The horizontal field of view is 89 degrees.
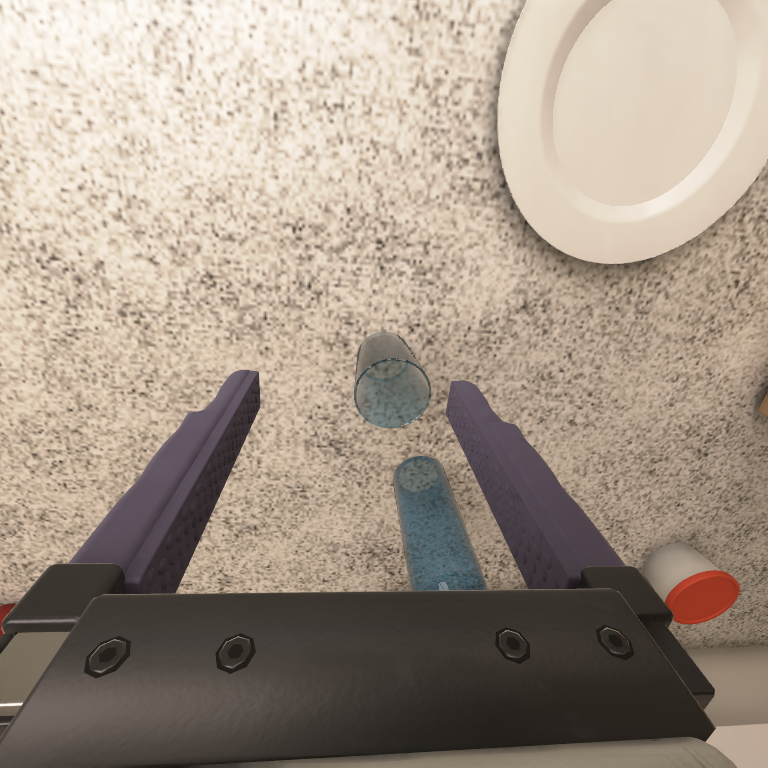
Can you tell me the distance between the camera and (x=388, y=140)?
0.353 m

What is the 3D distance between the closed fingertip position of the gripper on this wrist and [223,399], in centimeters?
5.6

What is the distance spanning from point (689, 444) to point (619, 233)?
1.071ft

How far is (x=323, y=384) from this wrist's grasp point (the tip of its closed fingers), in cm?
28.5

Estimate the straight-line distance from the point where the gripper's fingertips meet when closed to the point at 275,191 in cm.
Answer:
28.3

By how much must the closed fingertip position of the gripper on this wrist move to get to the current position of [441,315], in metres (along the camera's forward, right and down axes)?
(0.257, 0.075, -0.079)

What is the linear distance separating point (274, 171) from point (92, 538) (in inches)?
14.26

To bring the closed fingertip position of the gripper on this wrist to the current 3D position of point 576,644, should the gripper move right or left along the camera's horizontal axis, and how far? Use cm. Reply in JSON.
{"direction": "right", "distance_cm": 3.9}

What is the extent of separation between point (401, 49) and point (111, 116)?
25.3 centimetres

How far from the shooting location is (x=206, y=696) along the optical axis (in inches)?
1.76

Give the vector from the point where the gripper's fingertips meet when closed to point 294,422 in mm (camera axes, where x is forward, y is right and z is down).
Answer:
(296, -95, 42)

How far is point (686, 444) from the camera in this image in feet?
1.735

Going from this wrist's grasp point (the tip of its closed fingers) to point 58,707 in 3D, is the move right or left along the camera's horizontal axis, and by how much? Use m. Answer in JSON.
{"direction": "left", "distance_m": 0.024}

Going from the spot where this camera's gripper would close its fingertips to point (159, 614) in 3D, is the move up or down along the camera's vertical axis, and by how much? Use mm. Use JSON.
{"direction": "down", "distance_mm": 28}

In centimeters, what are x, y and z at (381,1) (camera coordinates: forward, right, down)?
(31.3, -0.2, -31.0)

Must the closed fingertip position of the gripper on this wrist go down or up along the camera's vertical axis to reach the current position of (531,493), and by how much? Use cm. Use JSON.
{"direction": "down", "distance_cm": 2.5}

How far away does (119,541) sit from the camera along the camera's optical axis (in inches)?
2.96

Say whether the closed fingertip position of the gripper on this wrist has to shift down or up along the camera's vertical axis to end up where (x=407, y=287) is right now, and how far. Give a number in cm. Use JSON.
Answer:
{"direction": "up", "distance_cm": 10.6}

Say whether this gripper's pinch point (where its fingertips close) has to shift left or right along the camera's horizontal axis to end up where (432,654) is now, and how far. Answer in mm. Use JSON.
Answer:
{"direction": "right", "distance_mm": 18}

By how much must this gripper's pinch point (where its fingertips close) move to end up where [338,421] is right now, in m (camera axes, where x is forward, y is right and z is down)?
(0.301, -0.043, 0.041)
